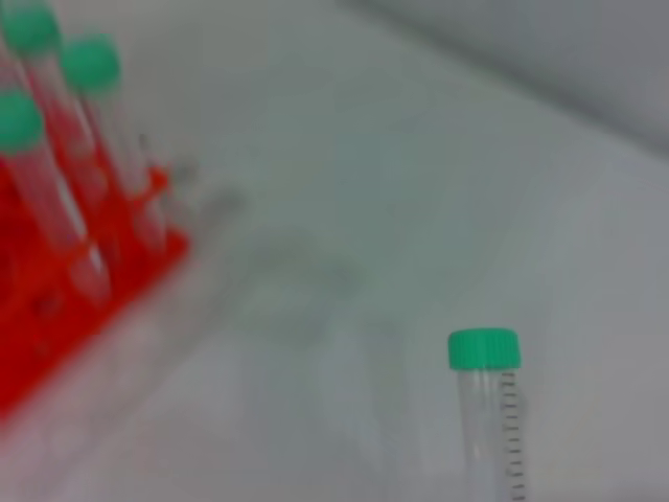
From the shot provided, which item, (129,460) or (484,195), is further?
(484,195)

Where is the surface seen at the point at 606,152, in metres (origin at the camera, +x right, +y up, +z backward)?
(0.131, 0.050, -0.315)

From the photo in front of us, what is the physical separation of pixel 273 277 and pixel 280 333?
0.086 ft

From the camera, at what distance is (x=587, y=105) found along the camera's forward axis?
0.349 m

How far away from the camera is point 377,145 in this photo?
1.021 ft

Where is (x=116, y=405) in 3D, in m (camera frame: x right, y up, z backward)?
(-0.084, -0.057, -0.238)

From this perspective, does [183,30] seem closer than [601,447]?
No

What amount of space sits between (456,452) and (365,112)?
17.5cm

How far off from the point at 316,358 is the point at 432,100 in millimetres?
156

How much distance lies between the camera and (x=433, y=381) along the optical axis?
9.67 inches

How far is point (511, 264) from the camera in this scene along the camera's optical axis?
0.275m

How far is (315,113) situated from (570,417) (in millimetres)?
187

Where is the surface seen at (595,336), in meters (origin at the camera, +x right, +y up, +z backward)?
(0.102, -0.034, -0.257)

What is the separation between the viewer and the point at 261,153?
1.008 feet

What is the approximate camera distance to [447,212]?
0.950 feet

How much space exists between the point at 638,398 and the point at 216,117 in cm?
22.9

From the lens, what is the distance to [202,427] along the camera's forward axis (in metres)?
0.234

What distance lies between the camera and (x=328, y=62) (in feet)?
1.157

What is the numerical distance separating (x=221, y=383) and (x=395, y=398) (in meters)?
0.067

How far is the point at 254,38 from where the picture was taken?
0.368 meters

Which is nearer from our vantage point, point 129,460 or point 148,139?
point 129,460
